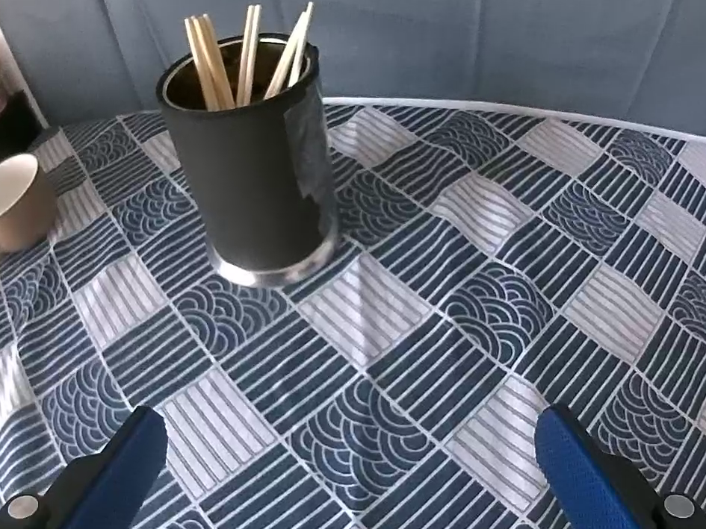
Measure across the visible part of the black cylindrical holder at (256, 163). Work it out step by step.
Actual size ≈ 9.9 cm
Opposite edges: (188, 184), (327, 144)
Size in pixels = sqrt((327 - 188)^2 + (184 - 144)^2) = 145 px
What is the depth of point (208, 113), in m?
0.239
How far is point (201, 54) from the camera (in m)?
0.285
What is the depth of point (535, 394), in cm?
29.8
